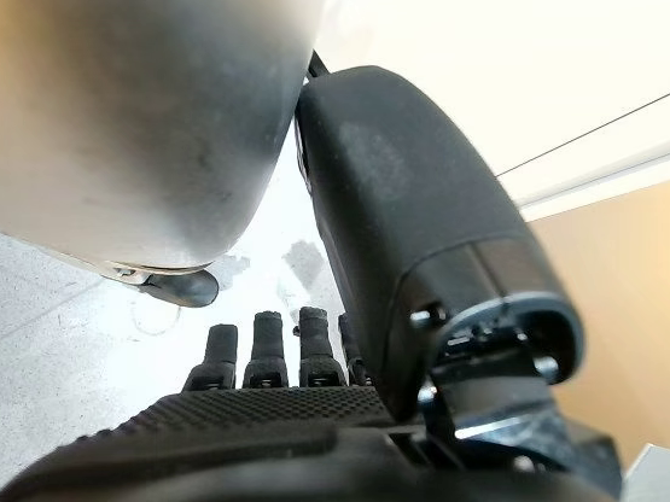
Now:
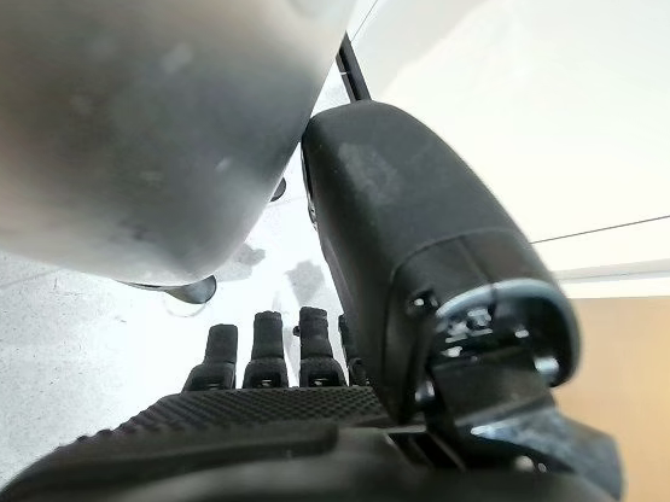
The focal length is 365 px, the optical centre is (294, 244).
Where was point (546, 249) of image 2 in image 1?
[525, 174]
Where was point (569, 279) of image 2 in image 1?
[552, 197]
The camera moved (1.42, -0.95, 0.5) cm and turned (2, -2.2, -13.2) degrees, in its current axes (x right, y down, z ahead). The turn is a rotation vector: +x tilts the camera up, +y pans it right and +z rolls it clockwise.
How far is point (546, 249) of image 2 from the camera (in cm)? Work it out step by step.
In image 1: (525, 174)
Lens distortion: small
With the camera's turn undone = (525, 174) rotated by (-2, 2.2, 13.2) degrees = (553, 243)
Disparity in x = 553 - 546 = 7 px, too small to triangulate
Depth by eye ~ 53.3 cm
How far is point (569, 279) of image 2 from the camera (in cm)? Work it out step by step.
In image 1: (552, 197)
Lens distortion: small
With the camera's turn undone = (552, 197) rotated by (-2, 2.2, 13.2) degrees = (576, 272)
Disparity in x = 576 - 569 = 7 px, too small to triangulate
Depth by eye ~ 53.3 cm
